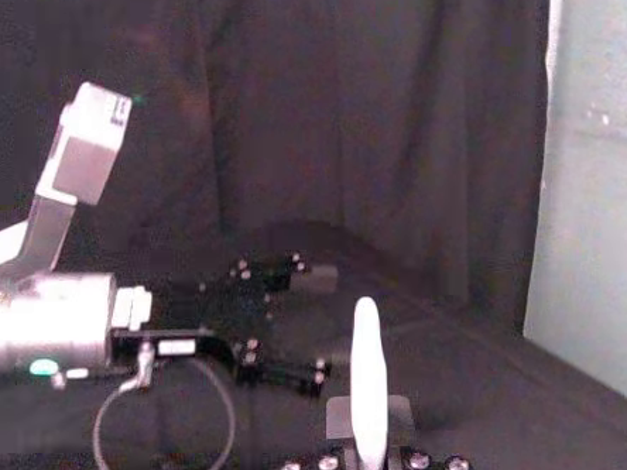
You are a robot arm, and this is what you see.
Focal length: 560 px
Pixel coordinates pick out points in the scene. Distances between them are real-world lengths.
Between pixel [620, 129] and pixel [218, 387], the distance is 63 centimeters.
Between pixel [103, 6] and pixel [444, 150], the distance is 53 centimeters.
Between pixel [318, 215] and pixel [502, 151], the distance is 30 centimeters.
The nearer to the camera, of pixel [218, 387] and pixel [444, 150], is pixel [218, 387].
From the look of it, pixel [318, 215] is 90 centimeters from the camera.
Along the camera's viewing axis, pixel [502, 151] is 85 centimeters out.
The depth at pixel [620, 129] is 75 centimeters.
